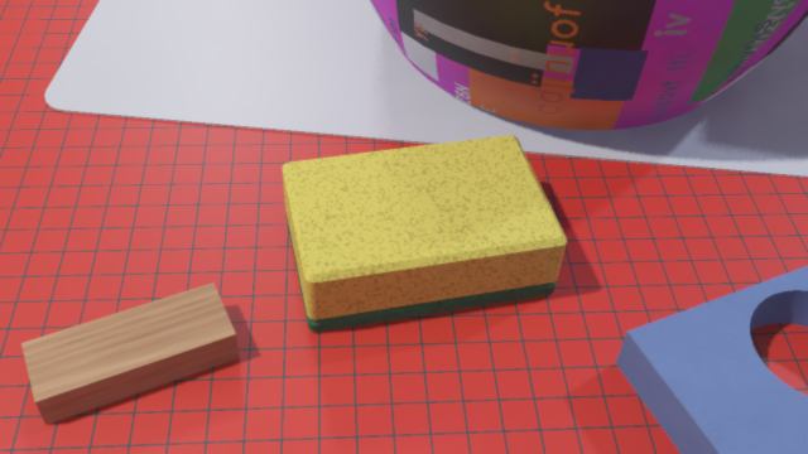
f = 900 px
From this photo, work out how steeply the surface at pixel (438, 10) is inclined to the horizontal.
76°

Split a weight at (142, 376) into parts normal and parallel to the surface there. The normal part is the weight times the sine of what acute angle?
0°

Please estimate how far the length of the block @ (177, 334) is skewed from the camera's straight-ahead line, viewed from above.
62°

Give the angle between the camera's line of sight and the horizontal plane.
46°

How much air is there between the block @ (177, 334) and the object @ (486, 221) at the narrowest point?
1.0 inches

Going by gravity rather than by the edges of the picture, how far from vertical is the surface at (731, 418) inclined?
90°

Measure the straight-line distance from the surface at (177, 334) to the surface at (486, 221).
4.3 inches

